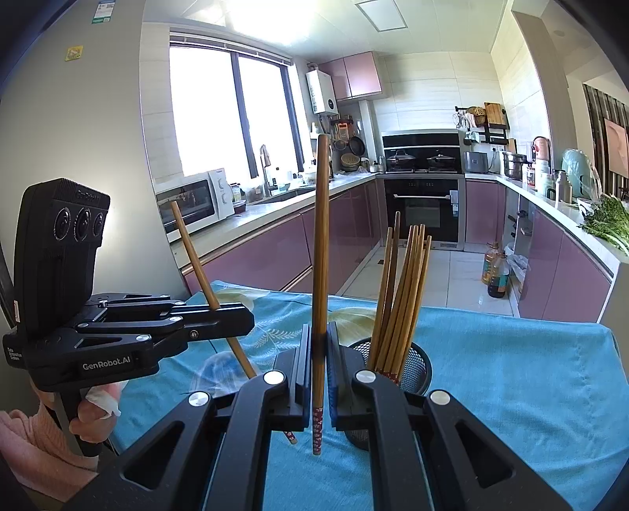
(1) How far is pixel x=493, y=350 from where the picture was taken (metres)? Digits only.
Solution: 0.26
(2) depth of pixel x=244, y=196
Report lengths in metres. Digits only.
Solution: 1.55
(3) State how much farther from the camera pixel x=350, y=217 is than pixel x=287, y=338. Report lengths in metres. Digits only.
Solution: 1.45
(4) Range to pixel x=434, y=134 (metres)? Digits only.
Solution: 2.08
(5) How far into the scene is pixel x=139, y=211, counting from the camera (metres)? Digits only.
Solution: 0.47
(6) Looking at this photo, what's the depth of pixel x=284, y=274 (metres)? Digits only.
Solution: 1.17
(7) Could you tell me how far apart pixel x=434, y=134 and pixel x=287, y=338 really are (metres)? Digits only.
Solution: 2.69
